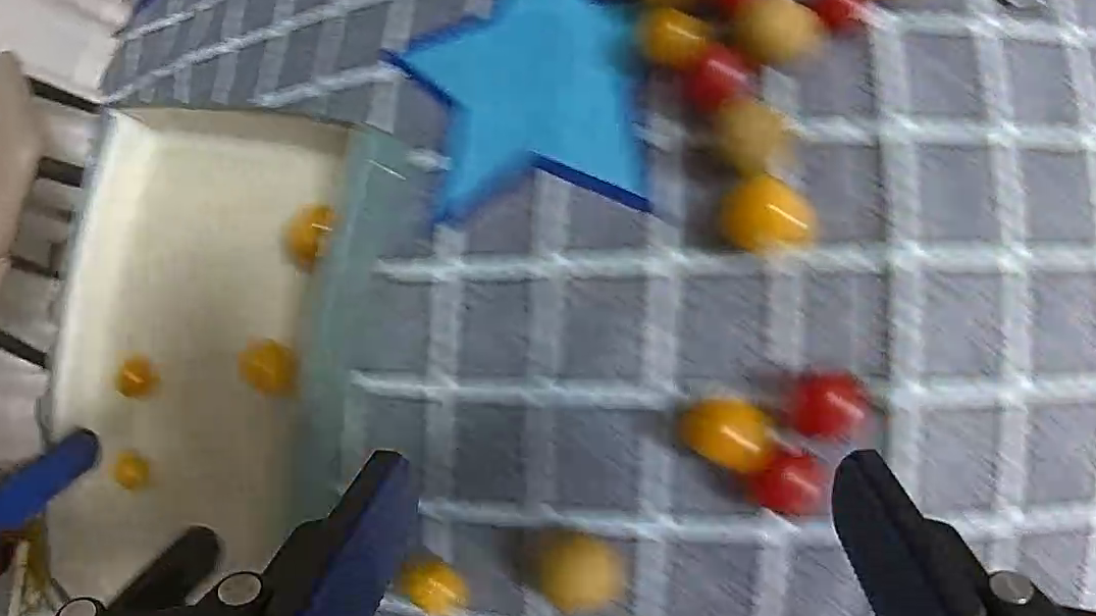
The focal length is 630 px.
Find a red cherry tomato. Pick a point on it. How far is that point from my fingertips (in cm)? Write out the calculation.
Where the fingertips would meet: pixel (628, 467), depth ≈ 12.9 cm
Red cherry tomato: pixel (828, 402), depth ≈ 17.1 cm
Ahead = object depth − fingertip depth = 17.1 − 12.9 = 4.2 cm
Right of the fingertips ≈ 5.7 cm
Down from the fingertips ≈ -0.6 cm
Distance = √(ahead² + right² + down²) = √(4.2² + 5.7² + (-0.6)²) = 7.1 cm
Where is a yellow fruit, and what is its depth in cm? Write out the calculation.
Location: (731, 434)
Opposite edges: (689, 408), (769, 455)
Apparent span = √((769 − 689)² + (455 − 408)²) = 93 px
Physical span ≈ 2.8 cm
Distance = focal length × physical span / apparent span = 630 × 2.8 / 93 = 19.0 cm
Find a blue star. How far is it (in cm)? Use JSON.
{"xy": [538, 85], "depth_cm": 22.5}
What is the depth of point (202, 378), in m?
0.246
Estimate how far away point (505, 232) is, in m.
0.220
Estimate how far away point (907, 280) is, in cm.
18.5
